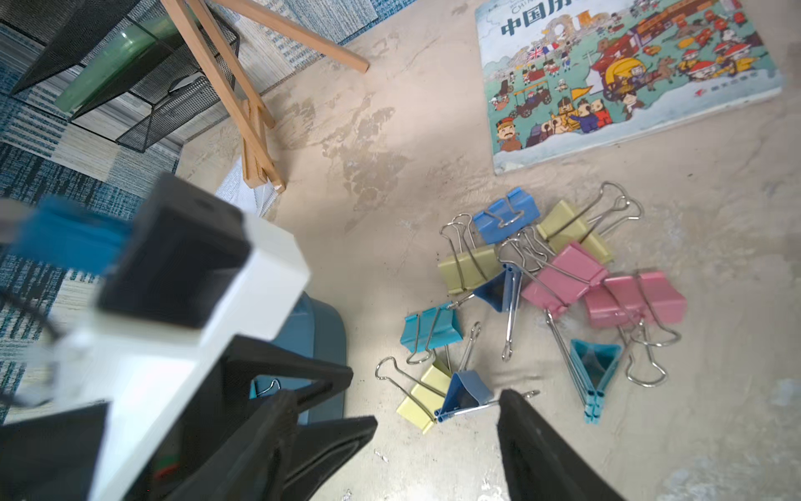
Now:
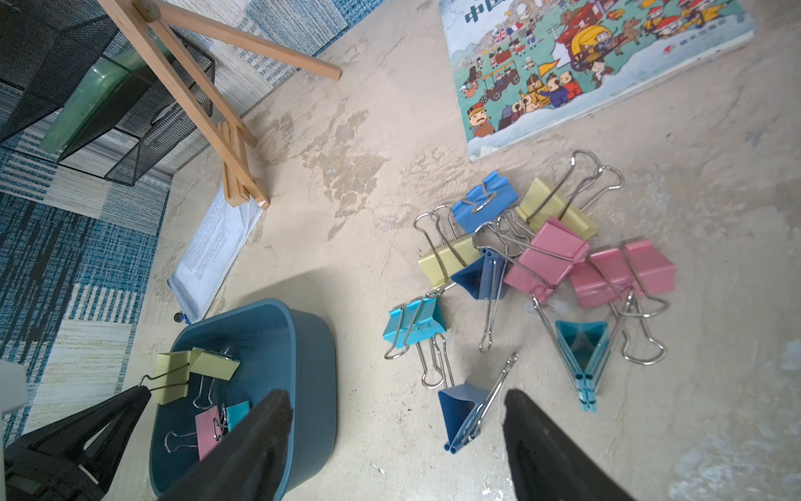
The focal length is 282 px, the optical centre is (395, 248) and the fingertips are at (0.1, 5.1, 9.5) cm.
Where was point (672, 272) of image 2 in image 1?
[682, 306]
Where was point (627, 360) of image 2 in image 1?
[630, 381]
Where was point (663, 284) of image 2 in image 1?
[672, 315]
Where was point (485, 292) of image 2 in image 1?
[506, 306]
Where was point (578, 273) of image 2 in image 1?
[593, 295]
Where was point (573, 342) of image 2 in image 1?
[583, 359]
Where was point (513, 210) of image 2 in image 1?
[534, 227]
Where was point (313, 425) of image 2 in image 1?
[324, 410]
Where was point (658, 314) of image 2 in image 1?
[669, 344]
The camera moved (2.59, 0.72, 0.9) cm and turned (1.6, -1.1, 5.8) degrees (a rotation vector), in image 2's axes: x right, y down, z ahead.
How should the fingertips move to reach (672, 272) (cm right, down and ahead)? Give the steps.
In image 1: (682, 306)
Lens distortion: small
With the camera's turn undone = (682, 306) rotated by (-1.6, 1.1, -5.8) degrees = (700, 285)
Shift in x = 700 - 672 = 28 px
Pixels from centre = 700 - 395 = 305 px
Depth = (focal length * move right - pixels from centre * move ahead) / shift = (282 * 2.59 - 305 * 0.9) / 28 = (730.38 - 274.5) / 28 = 455.88 / 28 = 16.3 cm
Right of the camera = (x - centre x) * depth / focal length = (672 - 395) * 16.3 / 282 = 16.0 cm
Down from the camera = (y - centre y) * depth / focal length = (272 - 248) * 16.3 / 282 = 1.4 cm
From the fingertips = (right, down, depth) - fingertips = (16.0, 1.4, 16.3) - (0.1, 5.1, 9.5) = (15.9, -3.7, 6.8) cm
Would the fingertips close on that exact spot? no
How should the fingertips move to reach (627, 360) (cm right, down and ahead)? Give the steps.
In image 1: (630, 381)
Lens distortion: small
With the camera's turn undone = (630, 381) rotated by (-1.6, 1.1, -5.8) degrees = (656, 368)
Shift in x = 656 - 627 = 29 px
Pixels from centre = 656 - 395 = 261 px
Depth = (focal length * move right - pixels from centre * move ahead) / shift = (282 * 2.59 - 261 * 0.9) / 29 = (730.38 - 234.9) / 29 = 495.48 / 29 = 17.1 cm
Right of the camera: about 14.1 cm
Down from the camera: about 6.4 cm
From the fingertips = (right, down, depth) - fingertips = (14.1, 6.4, 17.1) - (0.1, 5.1, 9.5) = (14.0, 1.3, 7.6) cm
Would the fingertips close on that exact spot? no
